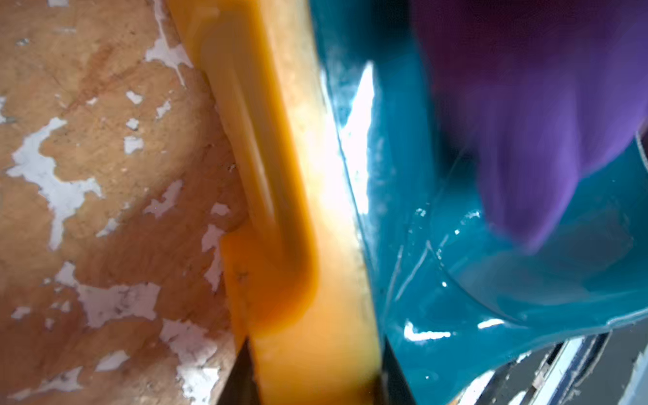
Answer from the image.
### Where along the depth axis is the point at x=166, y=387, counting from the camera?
117 mm

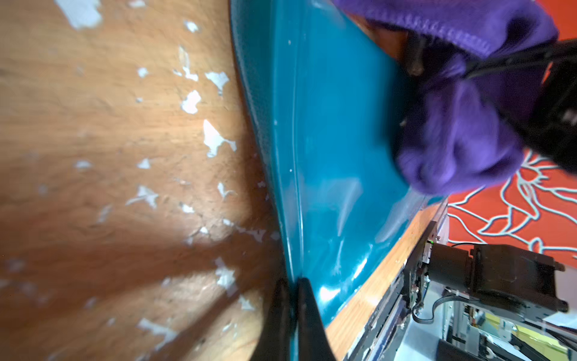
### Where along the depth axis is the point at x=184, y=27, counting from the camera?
75 mm

